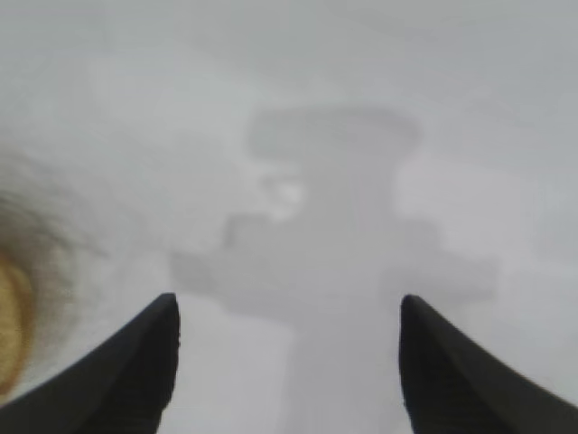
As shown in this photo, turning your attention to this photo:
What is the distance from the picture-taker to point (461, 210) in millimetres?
231

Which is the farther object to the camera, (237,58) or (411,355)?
(237,58)

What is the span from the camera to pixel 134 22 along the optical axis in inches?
9.35

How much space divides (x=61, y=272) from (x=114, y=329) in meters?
0.041

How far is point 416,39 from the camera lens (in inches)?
8.99

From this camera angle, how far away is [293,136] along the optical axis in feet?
0.768

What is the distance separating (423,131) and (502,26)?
6.2 centimetres

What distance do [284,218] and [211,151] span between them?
0.166 ft

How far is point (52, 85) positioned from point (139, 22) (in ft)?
0.183

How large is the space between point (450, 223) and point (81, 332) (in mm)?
199

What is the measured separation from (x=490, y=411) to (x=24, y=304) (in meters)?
0.211

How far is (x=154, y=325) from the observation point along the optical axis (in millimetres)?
100

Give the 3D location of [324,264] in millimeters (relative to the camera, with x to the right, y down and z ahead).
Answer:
(17, 29, 236)

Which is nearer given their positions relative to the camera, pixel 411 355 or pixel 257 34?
pixel 411 355

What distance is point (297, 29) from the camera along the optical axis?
0.761 feet

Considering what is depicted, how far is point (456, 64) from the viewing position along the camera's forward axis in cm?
22.8

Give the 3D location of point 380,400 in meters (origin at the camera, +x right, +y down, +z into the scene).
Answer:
(0.045, 0.098, 0.238)

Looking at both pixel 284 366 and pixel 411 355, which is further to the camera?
pixel 284 366

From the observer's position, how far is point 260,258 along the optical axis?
0.238 meters

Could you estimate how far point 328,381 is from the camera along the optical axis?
0.785ft

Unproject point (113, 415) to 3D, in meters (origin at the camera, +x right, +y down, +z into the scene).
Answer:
(-0.030, 0.035, 0.078)
